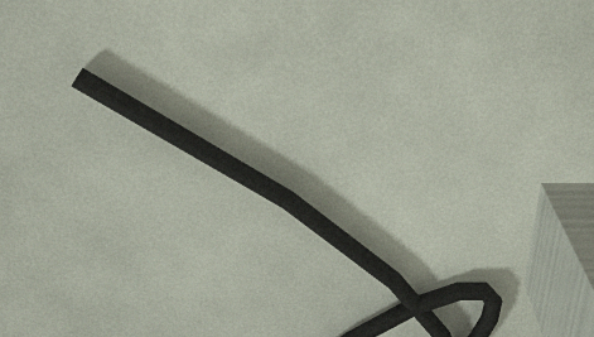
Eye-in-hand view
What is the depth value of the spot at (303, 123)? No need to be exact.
about 18 centimeters
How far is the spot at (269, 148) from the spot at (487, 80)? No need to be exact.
about 5 centimeters
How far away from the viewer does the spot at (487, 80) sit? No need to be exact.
about 17 centimeters
